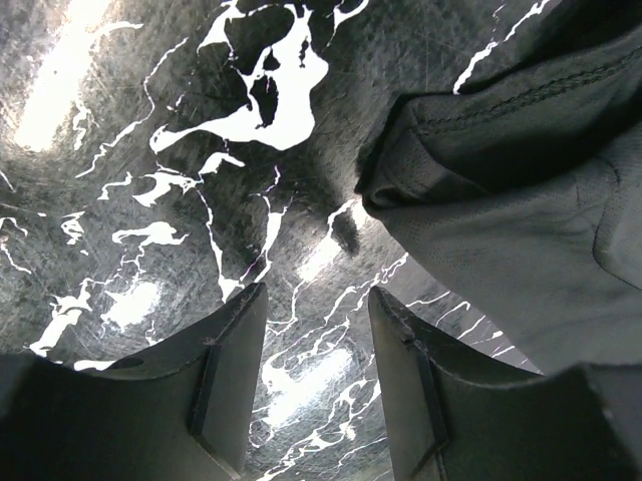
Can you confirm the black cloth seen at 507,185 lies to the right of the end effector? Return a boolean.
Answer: True
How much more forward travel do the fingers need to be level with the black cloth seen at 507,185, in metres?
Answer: Approx. 0.031 metres.
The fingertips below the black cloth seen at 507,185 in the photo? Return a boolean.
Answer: True.
